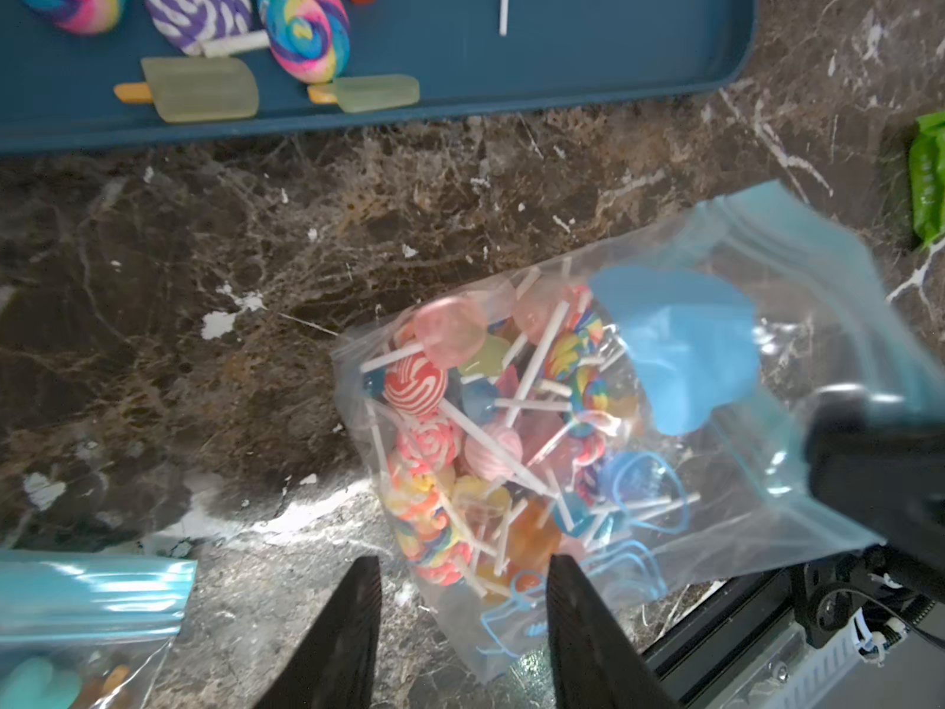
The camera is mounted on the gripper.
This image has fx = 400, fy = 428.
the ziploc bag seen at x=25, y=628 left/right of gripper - Left
